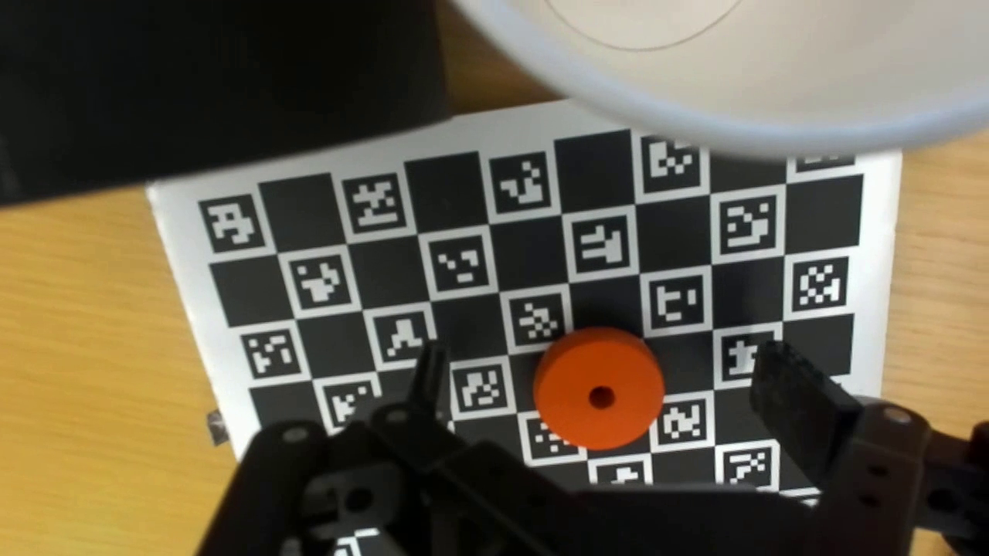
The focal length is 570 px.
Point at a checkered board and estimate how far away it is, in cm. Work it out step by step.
Location: (533, 251)
Edges: (169, 258), (886, 323)
Span in pixels = √((886 − 169)² + (323 − 258)²) = 720 px
Real span ≈ 20.5 cm
Distance from the camera = focal length × real span / span in pixels = 570 × 20.5 / 720 = 16.2 cm
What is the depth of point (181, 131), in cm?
6.1
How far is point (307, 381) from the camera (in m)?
0.172
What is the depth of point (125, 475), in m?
0.213
